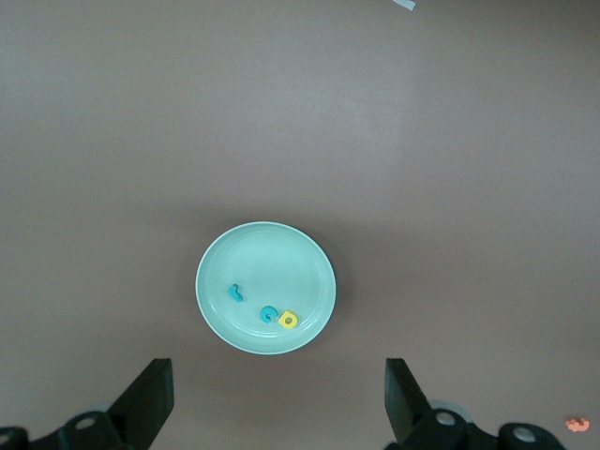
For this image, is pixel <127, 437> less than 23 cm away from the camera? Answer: Yes.
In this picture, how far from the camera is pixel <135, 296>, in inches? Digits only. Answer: 21.5
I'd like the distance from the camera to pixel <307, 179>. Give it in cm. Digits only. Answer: 50.5
